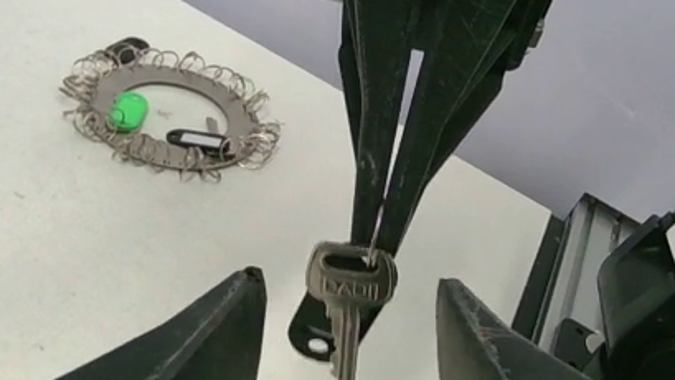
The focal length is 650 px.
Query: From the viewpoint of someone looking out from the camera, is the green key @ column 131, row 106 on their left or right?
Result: Left
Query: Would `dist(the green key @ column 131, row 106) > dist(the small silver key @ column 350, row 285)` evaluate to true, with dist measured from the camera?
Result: Yes
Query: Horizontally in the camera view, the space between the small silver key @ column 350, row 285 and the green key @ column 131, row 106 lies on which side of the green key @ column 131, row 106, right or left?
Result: Right
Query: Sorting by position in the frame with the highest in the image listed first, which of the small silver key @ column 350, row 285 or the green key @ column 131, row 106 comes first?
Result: The green key
